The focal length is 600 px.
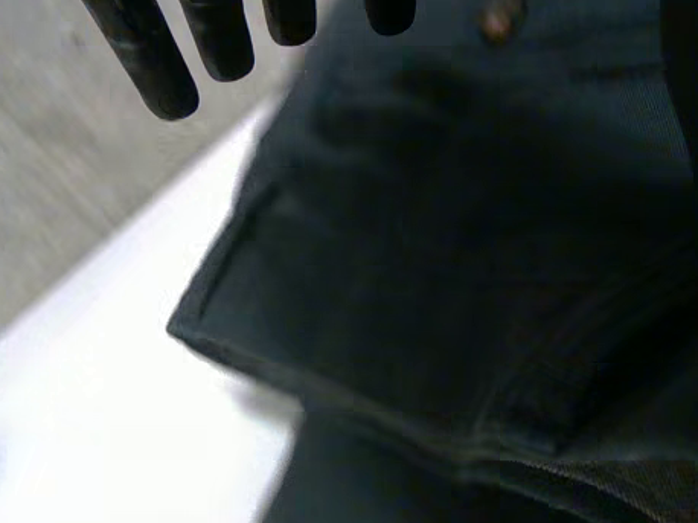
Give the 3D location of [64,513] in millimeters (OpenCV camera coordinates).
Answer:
(-116, 103, 259)

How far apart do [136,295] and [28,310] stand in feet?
0.750

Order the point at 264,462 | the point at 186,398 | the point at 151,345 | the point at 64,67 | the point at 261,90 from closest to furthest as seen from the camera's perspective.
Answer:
1. the point at 264,462
2. the point at 186,398
3. the point at 151,345
4. the point at 64,67
5. the point at 261,90

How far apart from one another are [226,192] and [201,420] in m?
0.246

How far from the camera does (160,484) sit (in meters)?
0.232

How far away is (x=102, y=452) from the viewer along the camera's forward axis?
0.277 metres

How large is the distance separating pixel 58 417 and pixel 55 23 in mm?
384

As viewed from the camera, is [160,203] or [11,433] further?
[160,203]

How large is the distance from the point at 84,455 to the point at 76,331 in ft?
0.539

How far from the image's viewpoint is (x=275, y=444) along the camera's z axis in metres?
0.209

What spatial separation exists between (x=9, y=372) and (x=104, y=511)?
260 mm

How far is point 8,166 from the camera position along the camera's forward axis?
55.5 cm

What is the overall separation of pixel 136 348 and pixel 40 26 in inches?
14.32

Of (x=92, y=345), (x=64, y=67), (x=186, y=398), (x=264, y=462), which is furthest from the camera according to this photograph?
(x=64, y=67)

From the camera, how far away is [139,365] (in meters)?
0.321

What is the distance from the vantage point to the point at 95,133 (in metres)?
0.584

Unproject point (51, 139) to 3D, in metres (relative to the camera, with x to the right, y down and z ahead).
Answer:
(-0.271, -0.112, 0.567)

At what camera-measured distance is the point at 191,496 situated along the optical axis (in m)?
0.216

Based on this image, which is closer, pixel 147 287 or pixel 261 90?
pixel 147 287

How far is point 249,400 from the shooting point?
0.238 m

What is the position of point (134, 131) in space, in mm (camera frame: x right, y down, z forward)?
(-208, -127, 601)

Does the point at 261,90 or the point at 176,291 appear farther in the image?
the point at 261,90

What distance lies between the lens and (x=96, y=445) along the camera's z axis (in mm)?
285
